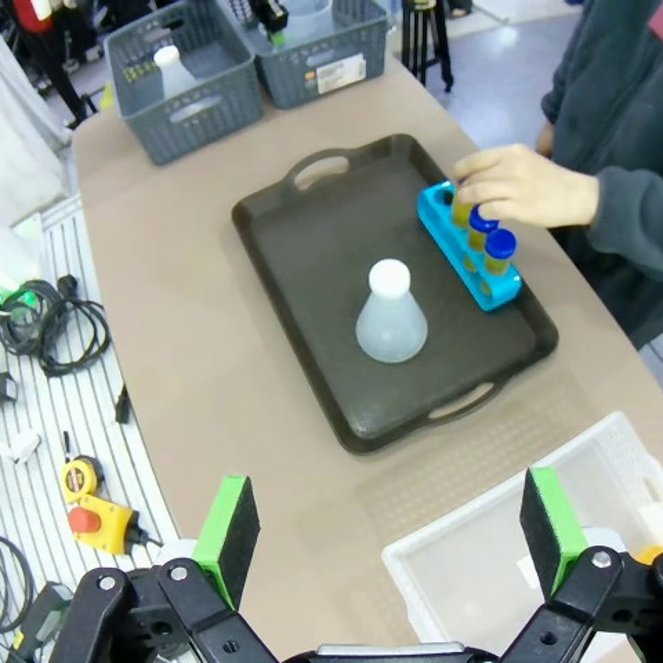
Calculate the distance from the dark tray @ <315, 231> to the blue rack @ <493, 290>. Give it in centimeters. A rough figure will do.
26 cm
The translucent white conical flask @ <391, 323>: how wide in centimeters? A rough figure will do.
7 cm
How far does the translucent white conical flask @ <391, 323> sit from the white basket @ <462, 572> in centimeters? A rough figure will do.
28 cm
